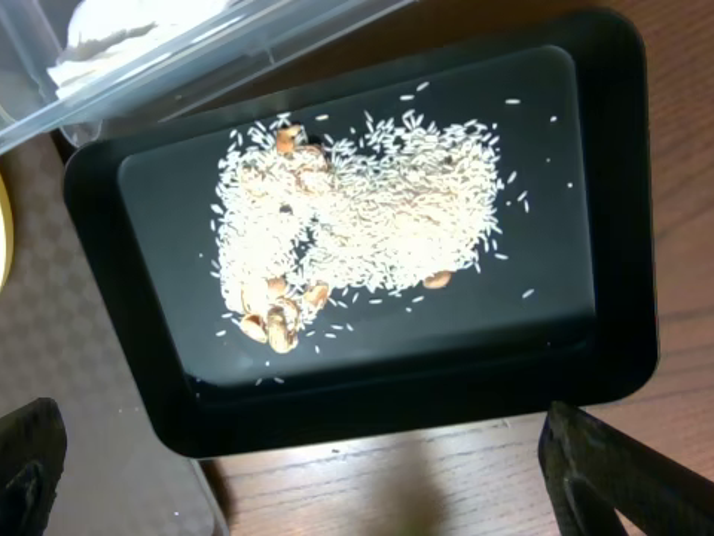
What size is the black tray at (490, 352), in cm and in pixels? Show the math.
Physical size: about 27.5 cm
Edges: (116, 331), (649, 193)
Size in the image = sqrt((649 - 116)^2 + (331 - 193)^2) = 551 px
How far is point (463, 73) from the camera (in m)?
0.24
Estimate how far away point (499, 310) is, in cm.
27.6
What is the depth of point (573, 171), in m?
0.25
